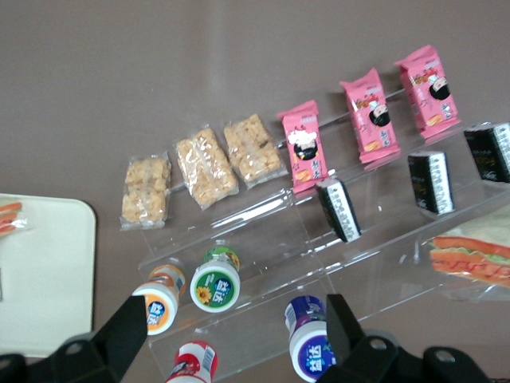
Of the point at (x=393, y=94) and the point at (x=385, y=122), the point at (x=385, y=122) is higher.
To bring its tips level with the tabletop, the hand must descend 35.1 centimetres.
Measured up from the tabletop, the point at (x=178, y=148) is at 2.1 centimetres.
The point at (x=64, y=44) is 0.0 centimetres above the tabletop.
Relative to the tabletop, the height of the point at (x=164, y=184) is 3.3 centimetres.
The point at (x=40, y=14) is 0.0 centimetres above the tabletop.
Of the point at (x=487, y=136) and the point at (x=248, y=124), the point at (x=248, y=124) is lower.
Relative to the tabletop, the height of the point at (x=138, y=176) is 3.3 centimetres.
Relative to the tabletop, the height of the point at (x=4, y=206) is 2.7 centimetres.
